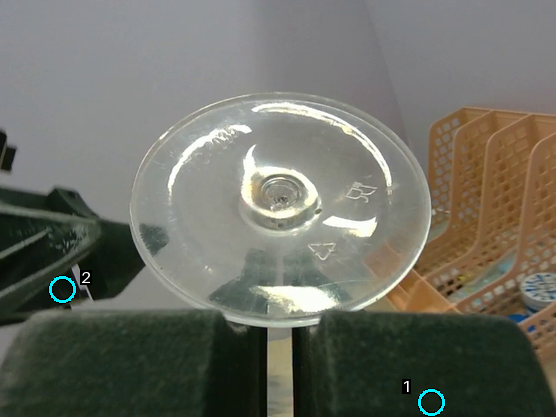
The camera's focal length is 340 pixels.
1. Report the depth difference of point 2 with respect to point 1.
by 8 in
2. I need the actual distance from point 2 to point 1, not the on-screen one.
That's roughly 10 in.
